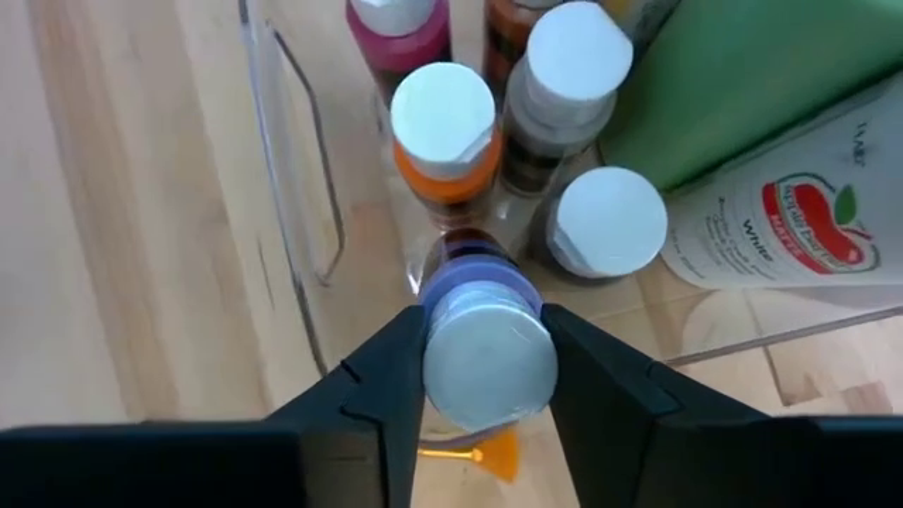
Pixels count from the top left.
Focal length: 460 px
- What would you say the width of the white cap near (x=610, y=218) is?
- I'd estimate 2.8 centimeters.
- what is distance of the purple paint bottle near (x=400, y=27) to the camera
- The purple paint bottle near (x=400, y=27) sits about 13.5 centimeters away.
